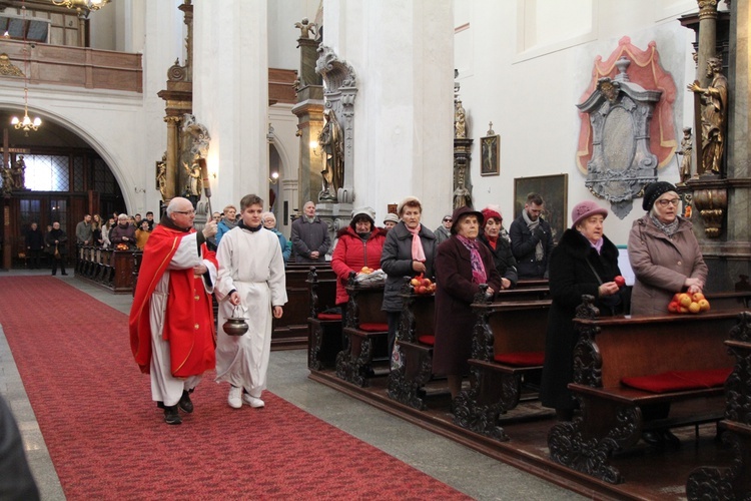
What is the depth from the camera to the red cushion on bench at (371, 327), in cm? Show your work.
Edges: (358, 327), (388, 327)
Actual size across the view ≈ 25.6 cm
Size in the image = 388 - 358 = 30 px
Focal length ≈ 830 px
Distance from the camera = focal length · actual size / size in the image = 830 · 25.6 / 30 = 708.3 cm
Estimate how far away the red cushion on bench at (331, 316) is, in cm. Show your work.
Edges: (317, 316), (341, 317)
Actual size across the view ≈ 23.8 cm
Size in the image = √((341 - 317)² + (317 - 316)²) = 24 px
Distance from the camera = focal length · actual size / size in the image = 830 · 23.8 / 24 = 823.1 cm
